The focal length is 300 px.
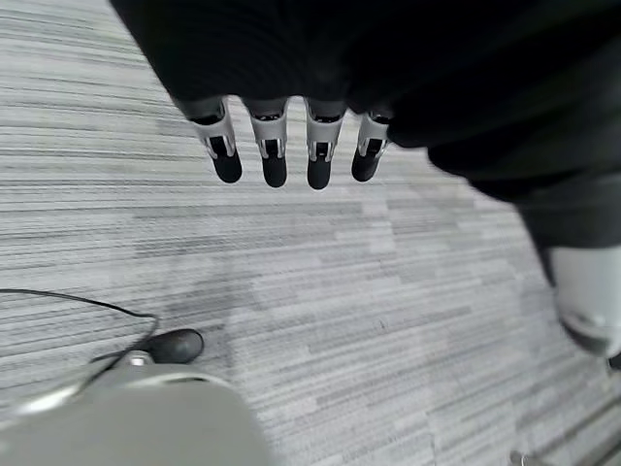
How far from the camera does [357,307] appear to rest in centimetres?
74.6

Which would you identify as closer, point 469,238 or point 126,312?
point 126,312

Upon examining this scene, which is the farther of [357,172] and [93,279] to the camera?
[93,279]

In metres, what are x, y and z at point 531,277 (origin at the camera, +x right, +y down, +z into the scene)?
(0.754, 0.095, 1.068)

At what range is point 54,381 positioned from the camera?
1.627 feet

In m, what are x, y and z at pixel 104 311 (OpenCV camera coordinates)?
(-0.379, 0.109, 0.541)

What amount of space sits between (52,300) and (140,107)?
402 millimetres

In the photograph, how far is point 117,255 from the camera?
0.562 metres

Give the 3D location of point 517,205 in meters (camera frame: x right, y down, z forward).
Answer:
(0.082, -0.018, 0.124)

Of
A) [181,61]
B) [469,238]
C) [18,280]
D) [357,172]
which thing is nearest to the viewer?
[181,61]

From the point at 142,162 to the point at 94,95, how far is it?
0.510 feet

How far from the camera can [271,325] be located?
0.650 meters

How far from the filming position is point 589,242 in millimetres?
124

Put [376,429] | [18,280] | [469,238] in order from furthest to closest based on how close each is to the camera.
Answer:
[469,238]
[376,429]
[18,280]

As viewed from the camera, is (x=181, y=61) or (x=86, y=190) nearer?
(x=181, y=61)

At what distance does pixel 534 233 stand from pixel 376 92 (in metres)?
0.111

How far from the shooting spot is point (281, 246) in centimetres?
69.1

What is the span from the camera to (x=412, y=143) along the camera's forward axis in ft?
0.325

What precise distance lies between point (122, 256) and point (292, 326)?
1.183 ft

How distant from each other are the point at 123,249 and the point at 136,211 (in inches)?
3.02

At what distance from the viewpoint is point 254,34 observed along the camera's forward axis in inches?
2.40

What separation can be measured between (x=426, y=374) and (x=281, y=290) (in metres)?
0.455

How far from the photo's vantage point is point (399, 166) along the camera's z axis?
0.885 metres
